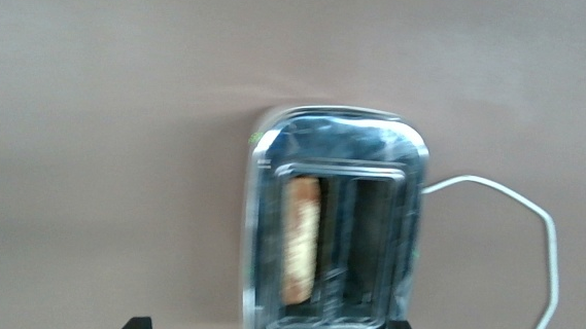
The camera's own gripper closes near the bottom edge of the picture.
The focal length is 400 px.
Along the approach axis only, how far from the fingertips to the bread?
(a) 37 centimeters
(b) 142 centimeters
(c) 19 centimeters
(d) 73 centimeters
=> (c) 19 centimeters
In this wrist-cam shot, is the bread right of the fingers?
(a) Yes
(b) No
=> (a) Yes
